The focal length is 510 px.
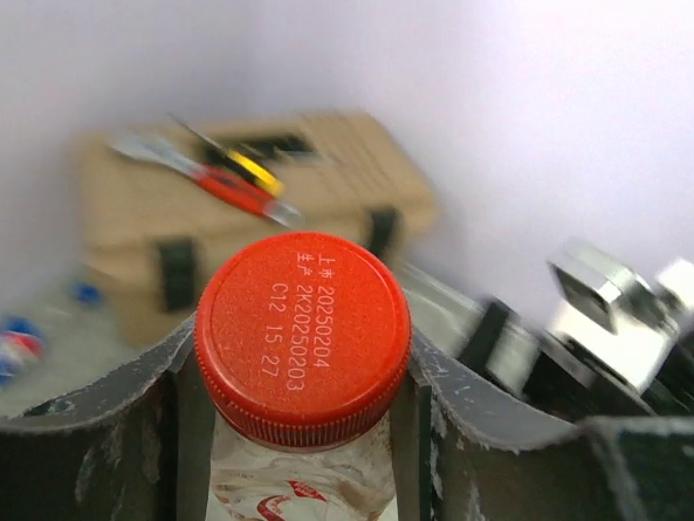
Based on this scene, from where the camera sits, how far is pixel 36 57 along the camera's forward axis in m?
0.548

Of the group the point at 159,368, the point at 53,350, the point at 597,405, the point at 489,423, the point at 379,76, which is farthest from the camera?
the point at 379,76

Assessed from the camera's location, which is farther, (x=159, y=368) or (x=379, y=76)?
(x=379, y=76)

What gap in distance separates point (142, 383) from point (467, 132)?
0.711 metres

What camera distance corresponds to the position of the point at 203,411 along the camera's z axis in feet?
0.345

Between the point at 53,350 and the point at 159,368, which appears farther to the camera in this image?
the point at 53,350

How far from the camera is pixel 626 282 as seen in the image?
26.5 centimetres

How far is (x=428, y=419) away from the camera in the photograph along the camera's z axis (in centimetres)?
8.0

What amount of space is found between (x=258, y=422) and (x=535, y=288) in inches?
31.31

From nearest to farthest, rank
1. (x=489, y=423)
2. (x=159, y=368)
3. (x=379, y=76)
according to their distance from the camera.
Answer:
(x=489, y=423) → (x=159, y=368) → (x=379, y=76)

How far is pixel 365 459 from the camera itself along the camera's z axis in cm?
11.2

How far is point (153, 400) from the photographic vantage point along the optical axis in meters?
0.080

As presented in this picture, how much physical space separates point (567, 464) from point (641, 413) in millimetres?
266

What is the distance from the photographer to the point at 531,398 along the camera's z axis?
32.2 centimetres

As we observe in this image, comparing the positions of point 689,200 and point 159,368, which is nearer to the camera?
point 159,368

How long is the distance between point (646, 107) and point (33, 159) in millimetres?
738

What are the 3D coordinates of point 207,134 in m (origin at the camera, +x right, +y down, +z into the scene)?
(-0.186, -0.168, 0.665)

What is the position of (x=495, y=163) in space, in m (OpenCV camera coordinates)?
(0.214, -0.140, 0.736)

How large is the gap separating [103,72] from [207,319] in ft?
2.155

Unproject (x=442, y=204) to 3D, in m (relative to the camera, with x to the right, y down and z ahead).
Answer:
(0.155, -0.091, 0.826)

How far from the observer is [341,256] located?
0.100m

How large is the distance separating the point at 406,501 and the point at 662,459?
0.076 metres

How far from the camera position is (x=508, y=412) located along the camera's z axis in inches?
2.99
